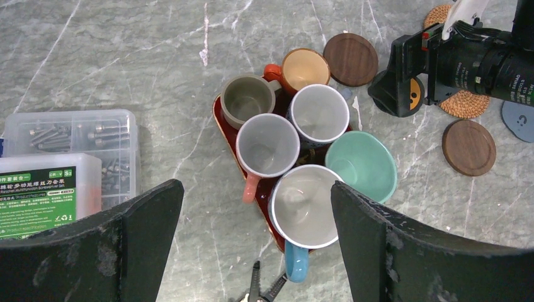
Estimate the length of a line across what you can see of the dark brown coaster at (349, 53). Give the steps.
True size ≈ 9.0 cm
Opposite edges: (341, 33), (362, 85)
Size in pixels = √((362 − 341)² + (85 − 33)²) = 56 px
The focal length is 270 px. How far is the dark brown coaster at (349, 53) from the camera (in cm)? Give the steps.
Distance from the camera = focal length × true size / size in pixels = 270 × 9.0 / 56 = 43.4 cm
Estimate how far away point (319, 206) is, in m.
0.339
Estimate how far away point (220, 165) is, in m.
0.369
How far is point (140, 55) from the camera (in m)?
0.382
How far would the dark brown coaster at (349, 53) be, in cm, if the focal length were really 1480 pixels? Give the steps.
Distance from the camera = focal length × true size / size in pixels = 1480 × 9.0 / 56 = 237.9 cm
